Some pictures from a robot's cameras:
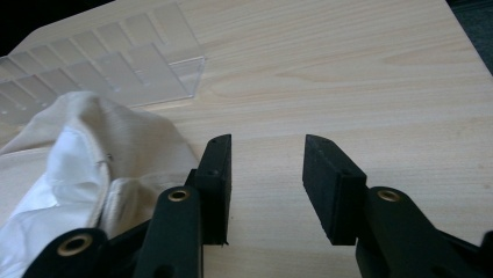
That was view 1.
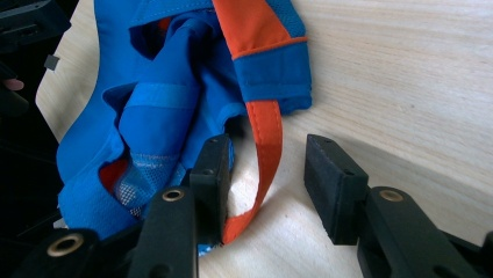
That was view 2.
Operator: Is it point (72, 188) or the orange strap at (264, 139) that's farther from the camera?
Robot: point (72, 188)
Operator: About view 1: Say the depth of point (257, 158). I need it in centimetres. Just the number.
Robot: 18.8
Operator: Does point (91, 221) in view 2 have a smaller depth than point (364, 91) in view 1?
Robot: Yes
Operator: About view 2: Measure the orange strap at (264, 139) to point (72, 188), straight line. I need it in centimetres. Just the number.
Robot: 12.8
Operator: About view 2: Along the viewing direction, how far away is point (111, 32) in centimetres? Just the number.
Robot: 22.7
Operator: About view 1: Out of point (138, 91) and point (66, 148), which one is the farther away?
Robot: point (138, 91)
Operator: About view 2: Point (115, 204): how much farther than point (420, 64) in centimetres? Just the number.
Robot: 3.9
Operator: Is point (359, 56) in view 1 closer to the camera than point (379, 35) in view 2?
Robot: No
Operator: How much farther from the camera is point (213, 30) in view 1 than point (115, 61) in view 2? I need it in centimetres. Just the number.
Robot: 8.8
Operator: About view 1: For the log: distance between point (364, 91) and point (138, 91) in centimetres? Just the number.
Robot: 20.8
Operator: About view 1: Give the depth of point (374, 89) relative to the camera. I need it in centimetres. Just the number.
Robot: 18.7
